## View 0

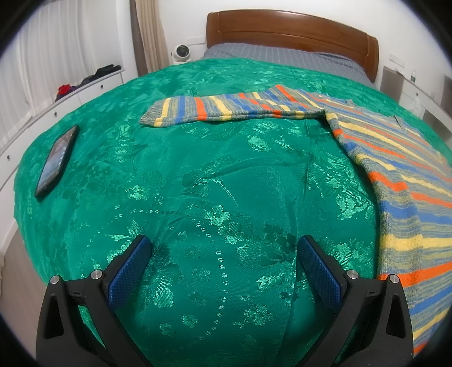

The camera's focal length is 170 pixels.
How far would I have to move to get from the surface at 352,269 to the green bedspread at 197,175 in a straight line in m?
Roughly 0.120m in a straight line.
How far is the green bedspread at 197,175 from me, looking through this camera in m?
Approximately 0.125m.
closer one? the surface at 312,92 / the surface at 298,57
That would be the surface at 312,92.
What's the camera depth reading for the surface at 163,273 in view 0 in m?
Approximately 0.081m.
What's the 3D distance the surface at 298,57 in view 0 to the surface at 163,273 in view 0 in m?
Straight line: 1.517m.
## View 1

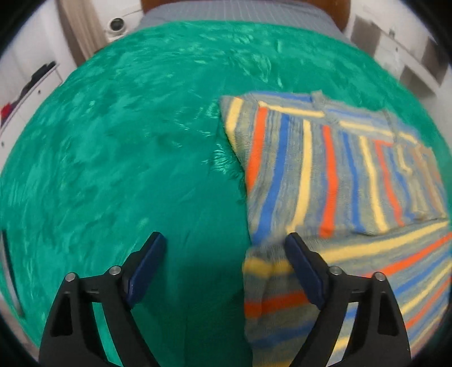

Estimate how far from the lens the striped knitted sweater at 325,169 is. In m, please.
0.137m, roughly.
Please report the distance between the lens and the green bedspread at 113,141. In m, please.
It's about 0.166m away.
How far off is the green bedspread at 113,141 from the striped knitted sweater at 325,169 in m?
Roughly 0.223m.
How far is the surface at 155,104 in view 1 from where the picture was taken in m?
Maybe 0.191m.
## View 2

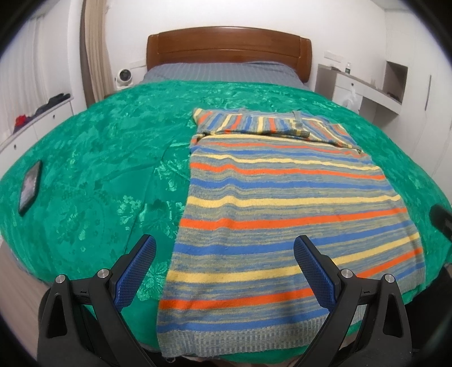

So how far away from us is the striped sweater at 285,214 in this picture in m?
I'd estimate 0.175m.
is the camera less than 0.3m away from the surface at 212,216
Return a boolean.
true
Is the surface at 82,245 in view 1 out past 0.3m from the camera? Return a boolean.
false
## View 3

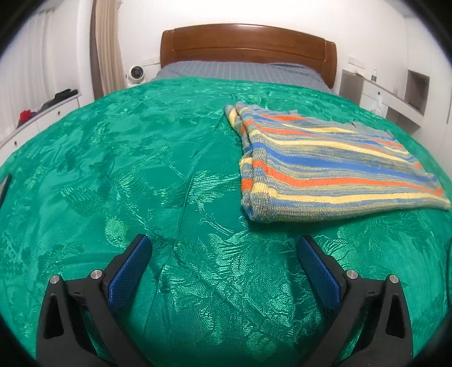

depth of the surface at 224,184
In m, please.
0.125m, roughly.
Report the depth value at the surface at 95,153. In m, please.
That's 0.167m.
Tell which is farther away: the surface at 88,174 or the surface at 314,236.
Looks like the surface at 88,174.
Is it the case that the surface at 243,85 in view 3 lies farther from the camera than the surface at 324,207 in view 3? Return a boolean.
true
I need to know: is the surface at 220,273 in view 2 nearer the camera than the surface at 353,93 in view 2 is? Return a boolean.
true
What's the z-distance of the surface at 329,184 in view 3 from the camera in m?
The surface at 329,184 in view 3 sits about 0.121m away.
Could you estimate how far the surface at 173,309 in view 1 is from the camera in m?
About 0.095m from the camera.
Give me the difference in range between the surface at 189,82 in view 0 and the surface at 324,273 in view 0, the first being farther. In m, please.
Estimated 0.275m.
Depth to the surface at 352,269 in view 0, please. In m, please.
Approximately 0.071m.
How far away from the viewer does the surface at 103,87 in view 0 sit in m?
About 1.250m.
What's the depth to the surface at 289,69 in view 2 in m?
Close to 1.339m.
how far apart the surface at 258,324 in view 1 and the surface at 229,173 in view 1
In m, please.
About 0.117m, straight-line.
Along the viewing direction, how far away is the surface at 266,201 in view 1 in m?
Close to 0.125m.
